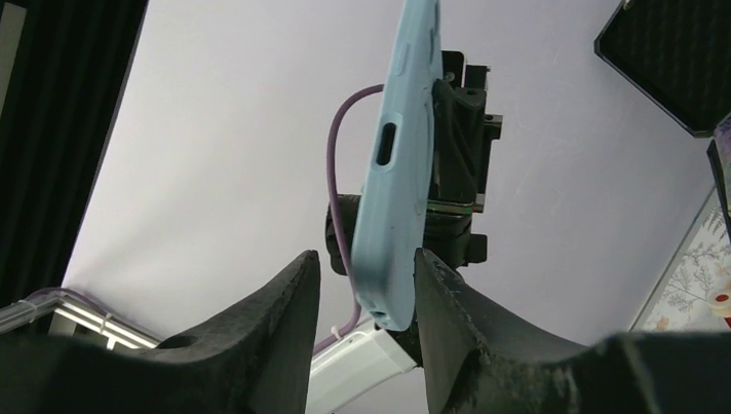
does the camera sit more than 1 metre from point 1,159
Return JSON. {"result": true}
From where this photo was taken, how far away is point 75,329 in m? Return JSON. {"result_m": 0.87}
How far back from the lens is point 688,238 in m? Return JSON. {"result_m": 0.59}
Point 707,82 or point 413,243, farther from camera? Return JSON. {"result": "point 707,82"}
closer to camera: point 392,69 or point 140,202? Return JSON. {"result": "point 392,69"}
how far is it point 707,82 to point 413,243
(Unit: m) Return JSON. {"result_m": 0.57}
